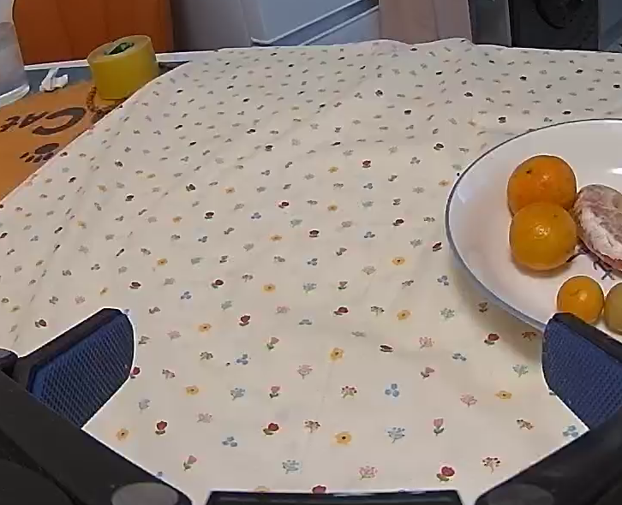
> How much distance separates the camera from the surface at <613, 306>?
Roughly 291 mm.
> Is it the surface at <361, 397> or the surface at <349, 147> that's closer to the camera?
The surface at <361, 397>.
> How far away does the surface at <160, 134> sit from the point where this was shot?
Roughly 594 mm.
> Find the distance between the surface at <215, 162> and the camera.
Roughly 525 mm.
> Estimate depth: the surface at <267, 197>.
Roughly 474 mm.
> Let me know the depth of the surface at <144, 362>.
Roughly 352 mm.
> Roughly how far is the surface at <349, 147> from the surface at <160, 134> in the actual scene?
Roughly 198 mm.
